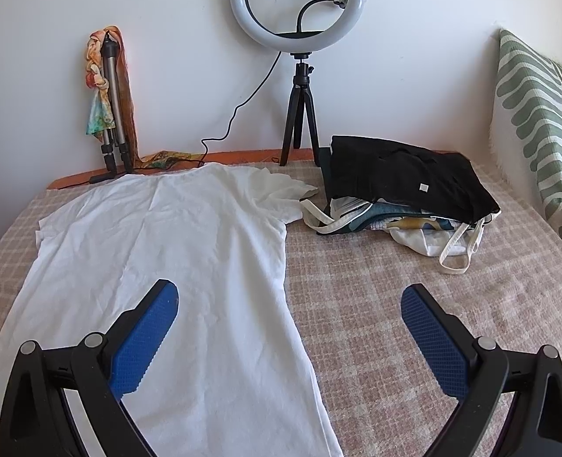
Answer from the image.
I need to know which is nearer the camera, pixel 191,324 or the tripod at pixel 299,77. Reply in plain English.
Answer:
Pixel 191,324, by the look of it.
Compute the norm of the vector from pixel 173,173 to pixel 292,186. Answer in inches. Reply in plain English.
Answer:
I get 10.3 inches.
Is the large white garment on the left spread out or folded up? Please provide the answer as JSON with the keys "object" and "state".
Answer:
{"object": "white garment", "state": "spread out"}
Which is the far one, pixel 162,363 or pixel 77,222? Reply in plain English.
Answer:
That's pixel 77,222.
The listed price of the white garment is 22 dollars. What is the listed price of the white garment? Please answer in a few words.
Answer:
22 dollars
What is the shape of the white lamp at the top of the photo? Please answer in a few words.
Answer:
A circular ring
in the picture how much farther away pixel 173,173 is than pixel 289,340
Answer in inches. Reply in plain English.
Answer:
Depth difference is 10.9 inches.
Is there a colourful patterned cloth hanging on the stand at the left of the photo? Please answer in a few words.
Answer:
Yes, there is.
